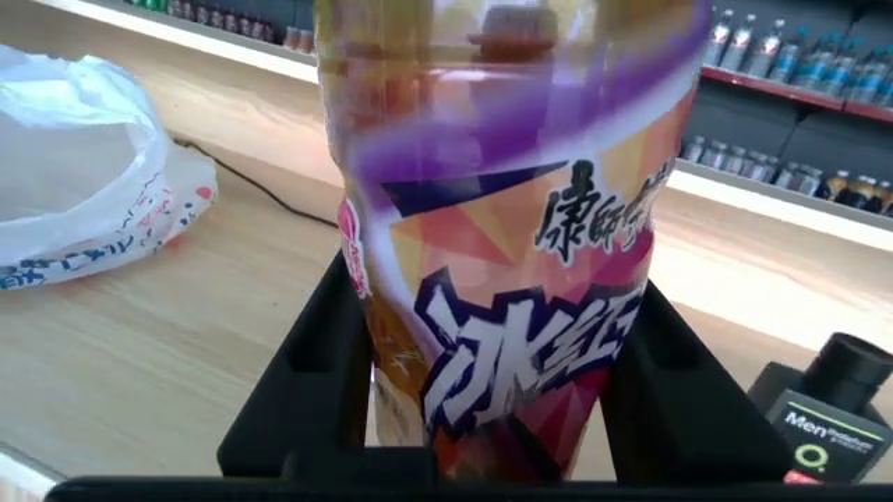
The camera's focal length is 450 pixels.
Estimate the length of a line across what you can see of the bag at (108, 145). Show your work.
Physical size ≈ 17.3 cm
Opposite edges: (108, 63), (108, 268)
Size in pixels = 268 - 63 = 205 px
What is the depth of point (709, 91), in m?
1.75
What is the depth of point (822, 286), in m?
0.52
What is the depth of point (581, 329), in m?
0.07
